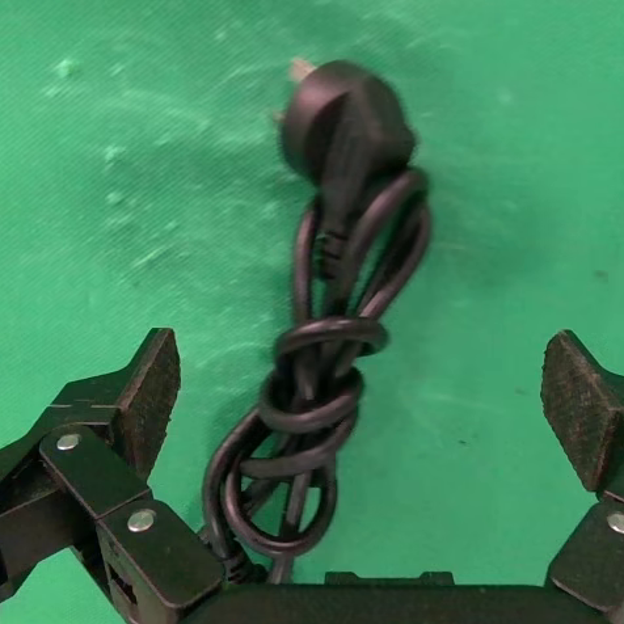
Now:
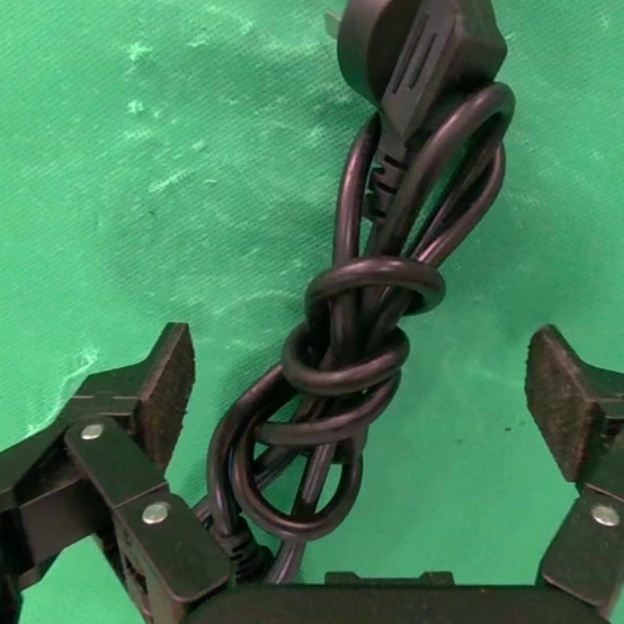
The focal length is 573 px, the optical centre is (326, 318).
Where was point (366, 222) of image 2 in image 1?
[318, 283]
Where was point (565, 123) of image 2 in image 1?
[481, 182]
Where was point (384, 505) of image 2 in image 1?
[363, 516]
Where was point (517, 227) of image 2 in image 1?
[450, 271]
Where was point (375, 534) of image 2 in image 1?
[358, 542]
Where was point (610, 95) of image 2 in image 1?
[516, 156]
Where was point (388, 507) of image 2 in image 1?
[367, 518]
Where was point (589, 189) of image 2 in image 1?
[508, 234]
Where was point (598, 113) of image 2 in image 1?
[508, 171]
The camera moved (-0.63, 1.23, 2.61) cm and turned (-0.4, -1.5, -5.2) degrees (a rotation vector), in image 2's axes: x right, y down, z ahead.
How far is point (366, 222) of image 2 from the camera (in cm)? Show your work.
In image 1: (318, 283)
Lens distortion: small
Without the rotation = (318, 283) rotated by (0.4, 1.5, 5.2) degrees = (336, 279)
Disparity in y = 279 − 222 = 57 px
Pixels from centre = 279 − 318 = -39 px
Depth = (focal length × move down − pixels from centre × move ahead) / disparity = (573 × 1.23 − (-39) × 2.61) / 57 = (704.79 − (-101.79)) / 57 = 806.58 / 57 = 14.2 cm
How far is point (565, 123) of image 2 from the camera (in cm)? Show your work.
In image 1: (481, 182)
Lens distortion: small
Without the rotation = (481, 182) rotated by (0.4, 1.5, 5.2) degrees = (509, 192)
Disparity in y = 192 − 123 = 69 px
Pixels from centre = 192 − 318 = -126 px
Depth = (focal length × move down − pixels from centre × move ahead) / disparity = (573 × 1.23 − (-126) × 2.61) / 69 = (704.79 − (-328.86)) / 69 = 1033.65 / 69 = 15.0 cm
